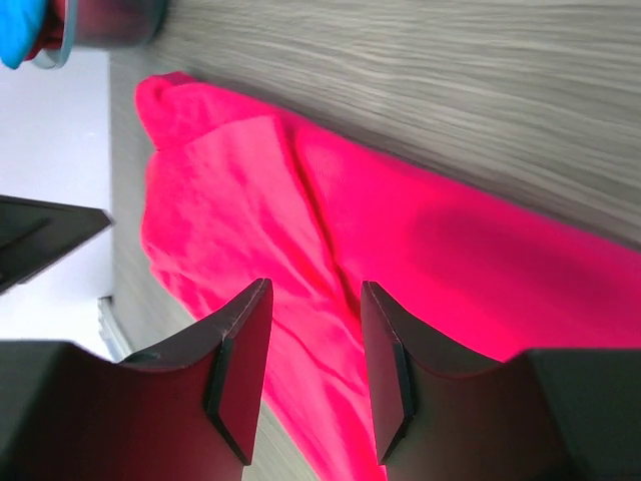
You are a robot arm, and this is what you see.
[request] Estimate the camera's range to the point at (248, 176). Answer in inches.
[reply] 9.0 inches
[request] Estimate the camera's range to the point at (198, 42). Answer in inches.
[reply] 11.4 inches
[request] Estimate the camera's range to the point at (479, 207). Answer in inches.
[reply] 5.6 inches
